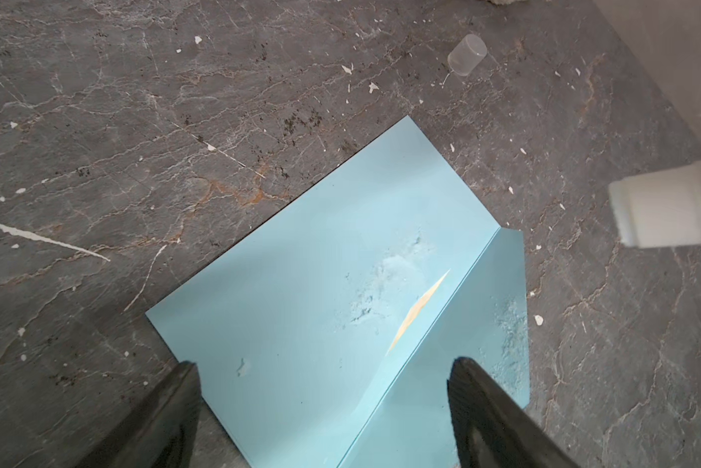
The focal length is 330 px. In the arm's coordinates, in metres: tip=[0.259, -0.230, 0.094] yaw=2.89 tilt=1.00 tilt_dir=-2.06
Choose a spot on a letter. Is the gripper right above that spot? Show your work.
Letter: pixel (416, 309)
Going straight down, the gripper lands at: (265, 385)
Gap right in the picture ≈ 0.090 m
Gap up in the picture ≈ 0.038 m
Picture right, in the arm's axes = (cos(yaw), sin(yaw)) = (cos(2.89), sin(2.89)) = (-0.969, 0.249)
Picture up, in the arm's axes = (-sin(yaw), cos(yaw)) = (-0.249, -0.969)
Move = gap right × picture right + gap up × picture up = 0.090 × (-0.969, 0.249) + 0.038 × (-0.249, -0.969) = (-0.097, -0.014) m
Goal = tip + move = (0.259, -0.230) + (-0.097, -0.014) = (0.162, -0.244) m
Length of the move = √((-0.097)² + (-0.014)²) = 0.098 m
Lined up (within 0.02 m)? 0.098 ≥ 0.02, so no
